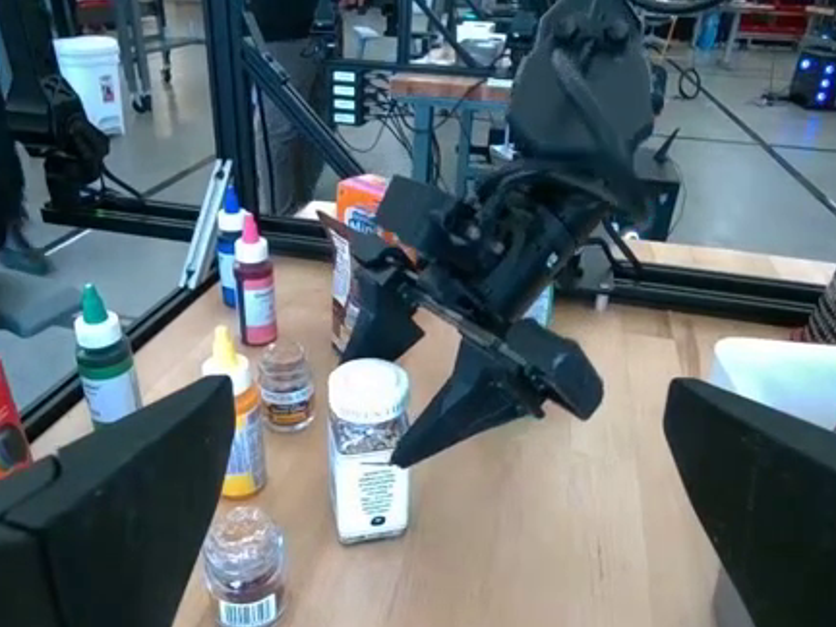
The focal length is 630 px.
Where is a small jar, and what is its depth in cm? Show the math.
Location: (242, 544)
Opposite edges: (206, 570), (285, 570)
Span in pixels = 285 - 206 = 79 px
True span ≈ 3.9 cm
Depth = focal length · true span / span in pixels = 630 · 3.9 / 79 = 31.1 cm
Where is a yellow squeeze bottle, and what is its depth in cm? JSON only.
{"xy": [252, 473], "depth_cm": 40.1}
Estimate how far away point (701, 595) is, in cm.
35.3
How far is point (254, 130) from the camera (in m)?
0.705
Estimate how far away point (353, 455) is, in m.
0.341
